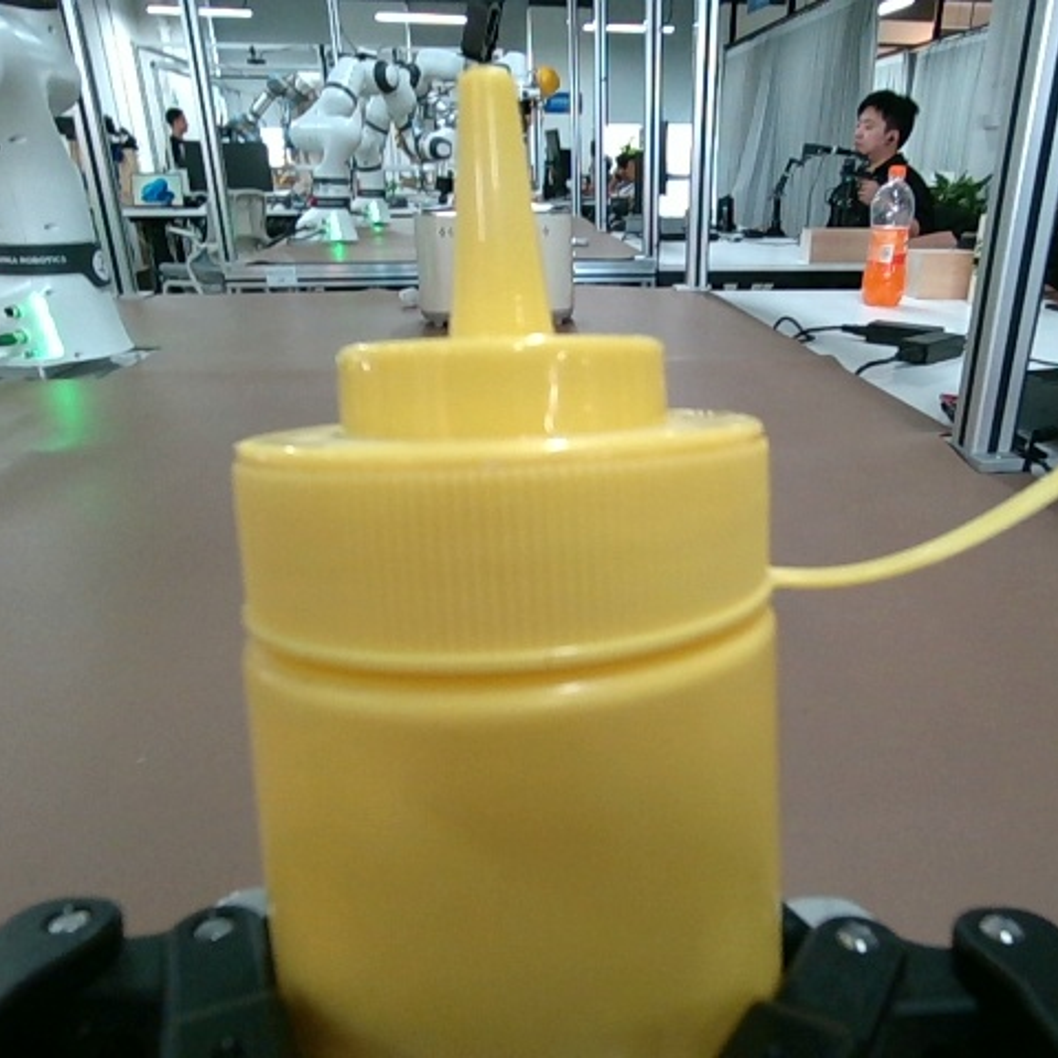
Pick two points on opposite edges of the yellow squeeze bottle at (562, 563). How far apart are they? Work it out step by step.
True span ≈ 5.1 cm
Edges: (244, 576), (766, 556)
Span in pixels = sqrt((766 - 244)^2 + (576 - 556)^2) = 522 px
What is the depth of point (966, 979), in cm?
10.0
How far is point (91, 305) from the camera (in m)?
1.074
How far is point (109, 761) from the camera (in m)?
0.360
